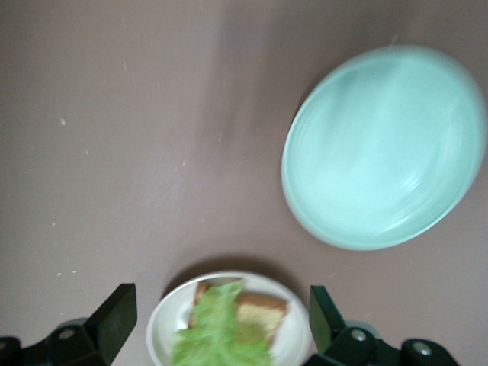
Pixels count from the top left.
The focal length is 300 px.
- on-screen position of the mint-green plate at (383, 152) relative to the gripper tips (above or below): above
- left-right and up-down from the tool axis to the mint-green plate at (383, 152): 158 mm to the right, then 75 mm up
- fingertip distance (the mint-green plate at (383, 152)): 234 mm
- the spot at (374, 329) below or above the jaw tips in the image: below
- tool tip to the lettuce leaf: 223 mm
